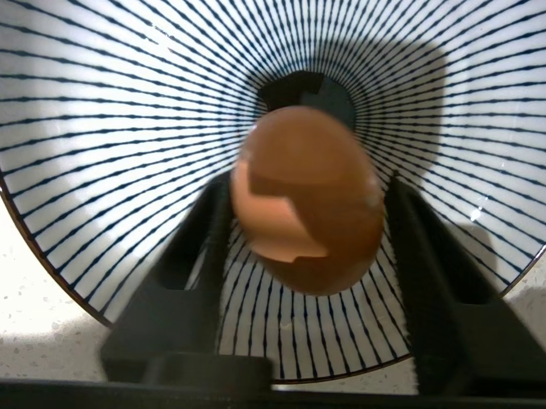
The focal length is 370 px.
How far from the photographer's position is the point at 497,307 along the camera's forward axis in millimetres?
78

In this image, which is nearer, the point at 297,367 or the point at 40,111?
the point at 40,111

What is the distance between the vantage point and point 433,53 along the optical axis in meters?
0.125

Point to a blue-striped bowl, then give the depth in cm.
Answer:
(81,113), 11.1 cm

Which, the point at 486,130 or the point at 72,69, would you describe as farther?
the point at 486,130

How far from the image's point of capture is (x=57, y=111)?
10.6 centimetres

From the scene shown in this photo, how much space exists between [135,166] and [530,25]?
0.137 metres

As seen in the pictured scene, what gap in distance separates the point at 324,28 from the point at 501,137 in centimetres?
7.6

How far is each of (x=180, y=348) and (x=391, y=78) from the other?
108mm

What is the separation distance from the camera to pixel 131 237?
125mm

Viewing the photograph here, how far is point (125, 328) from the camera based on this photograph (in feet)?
0.230

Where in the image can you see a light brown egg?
(307, 199)

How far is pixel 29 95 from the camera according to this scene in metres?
0.099

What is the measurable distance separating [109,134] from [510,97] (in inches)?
5.39

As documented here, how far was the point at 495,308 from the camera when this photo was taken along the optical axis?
78 millimetres

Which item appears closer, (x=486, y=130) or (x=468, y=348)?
(x=468, y=348)

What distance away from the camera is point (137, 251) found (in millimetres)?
126

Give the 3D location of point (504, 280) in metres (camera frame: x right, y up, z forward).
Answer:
(0.085, -0.028, 0.135)

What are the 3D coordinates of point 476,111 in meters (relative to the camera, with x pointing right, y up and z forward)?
(0.074, 0.034, 0.133)
